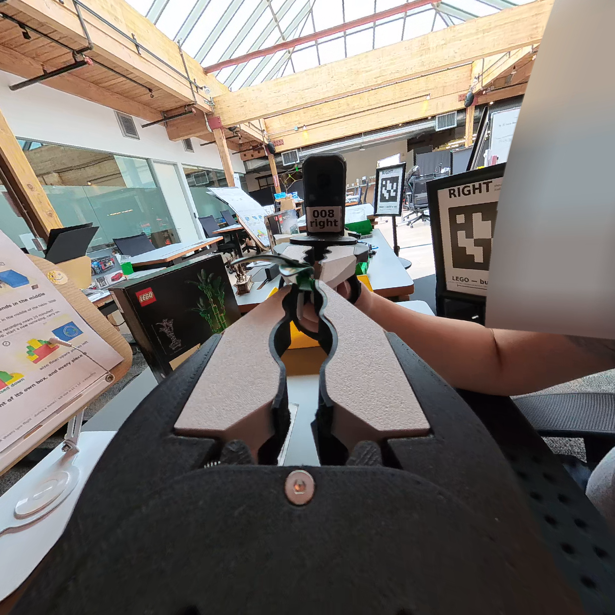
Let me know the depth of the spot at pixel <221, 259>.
Looks like 20.8 inches.

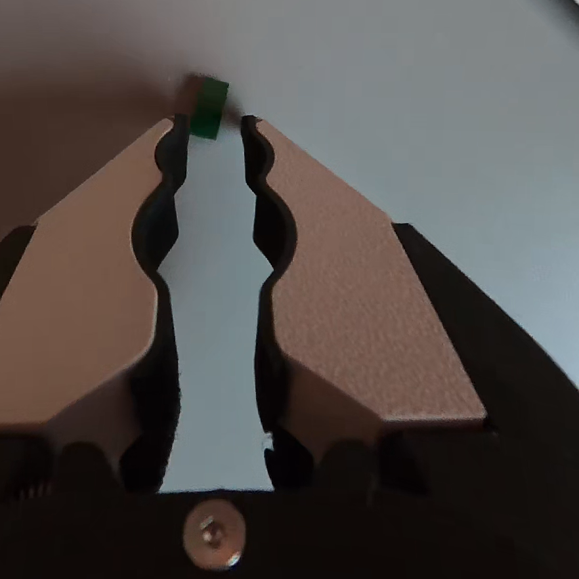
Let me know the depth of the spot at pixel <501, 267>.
Looks like 6.8 inches.

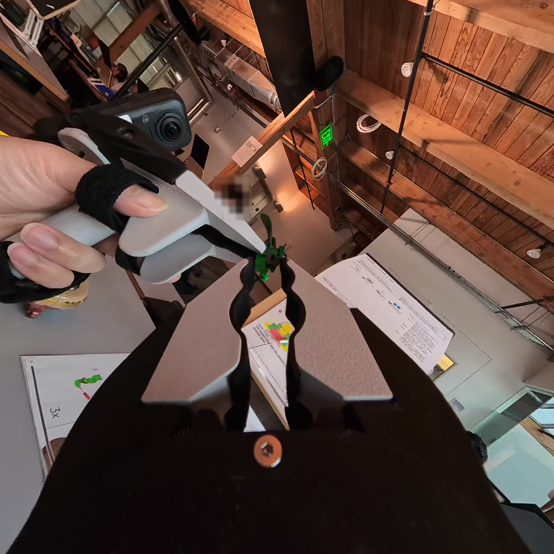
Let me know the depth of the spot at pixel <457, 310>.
Looks like 158.6 inches.

